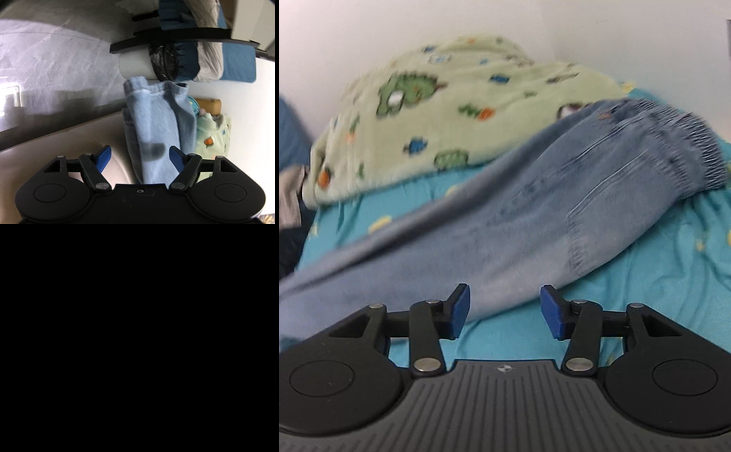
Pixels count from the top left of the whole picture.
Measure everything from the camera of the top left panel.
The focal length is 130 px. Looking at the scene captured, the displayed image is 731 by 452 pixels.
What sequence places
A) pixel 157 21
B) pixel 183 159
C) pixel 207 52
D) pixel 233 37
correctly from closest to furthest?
pixel 183 159 < pixel 233 37 < pixel 207 52 < pixel 157 21

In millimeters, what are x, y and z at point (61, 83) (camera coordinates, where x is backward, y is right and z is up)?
(-392, -289, 126)

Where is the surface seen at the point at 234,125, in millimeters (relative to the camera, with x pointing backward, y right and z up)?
(-891, 814, -63)

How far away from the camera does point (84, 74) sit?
47.3 cm

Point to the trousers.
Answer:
[158,124]

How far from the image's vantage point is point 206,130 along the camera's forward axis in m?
0.492

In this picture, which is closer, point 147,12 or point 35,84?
point 35,84

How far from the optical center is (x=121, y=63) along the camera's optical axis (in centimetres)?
62.1

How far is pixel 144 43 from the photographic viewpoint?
1.560 feet

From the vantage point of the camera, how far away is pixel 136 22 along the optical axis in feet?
2.257

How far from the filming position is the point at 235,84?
0.813 m

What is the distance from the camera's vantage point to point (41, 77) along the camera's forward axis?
1.043 ft

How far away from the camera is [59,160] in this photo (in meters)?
0.079

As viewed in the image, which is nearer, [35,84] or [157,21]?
[35,84]

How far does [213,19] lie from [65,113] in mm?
799

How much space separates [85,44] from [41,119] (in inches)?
13.80

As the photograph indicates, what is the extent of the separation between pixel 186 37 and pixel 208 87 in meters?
0.696

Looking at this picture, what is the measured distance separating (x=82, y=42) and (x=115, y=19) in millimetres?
278
